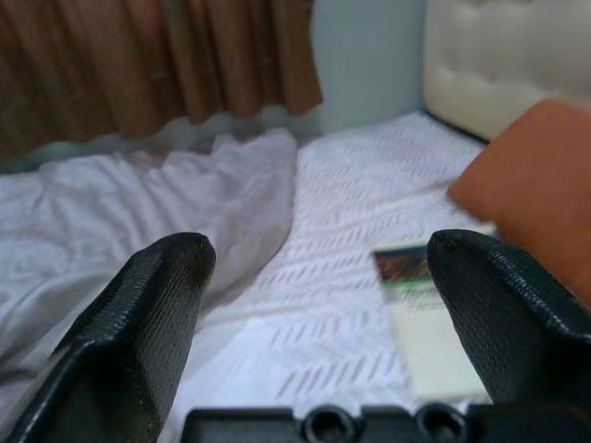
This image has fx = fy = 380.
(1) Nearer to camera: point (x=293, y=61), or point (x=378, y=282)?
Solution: Point (x=378, y=282) is nearer.
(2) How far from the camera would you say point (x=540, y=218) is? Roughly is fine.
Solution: About 521mm.
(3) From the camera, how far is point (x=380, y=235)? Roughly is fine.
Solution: Its depth is about 651mm.
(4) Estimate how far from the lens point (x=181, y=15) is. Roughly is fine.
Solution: It's roughly 892mm from the lens.
